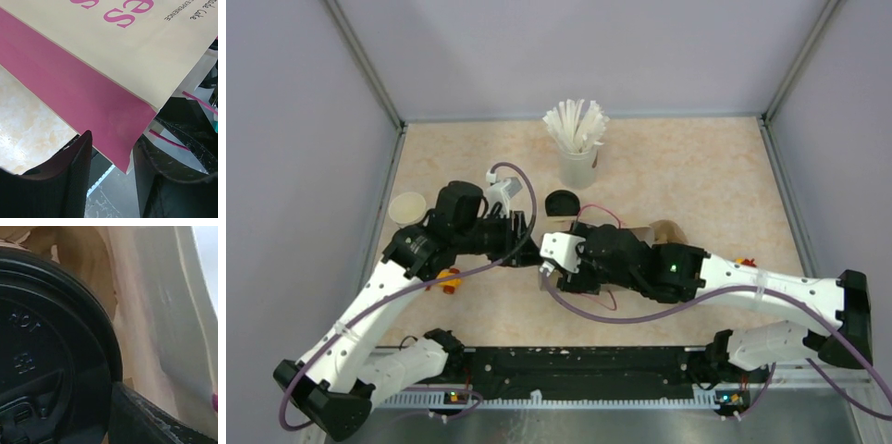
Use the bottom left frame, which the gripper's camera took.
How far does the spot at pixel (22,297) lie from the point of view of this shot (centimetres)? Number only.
13.2

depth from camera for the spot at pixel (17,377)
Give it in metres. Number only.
0.139

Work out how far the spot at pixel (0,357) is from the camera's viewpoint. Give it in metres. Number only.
0.136

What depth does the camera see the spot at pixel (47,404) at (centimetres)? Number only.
14.4

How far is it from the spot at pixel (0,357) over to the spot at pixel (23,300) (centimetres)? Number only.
1.9

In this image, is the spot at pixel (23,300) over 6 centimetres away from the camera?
yes

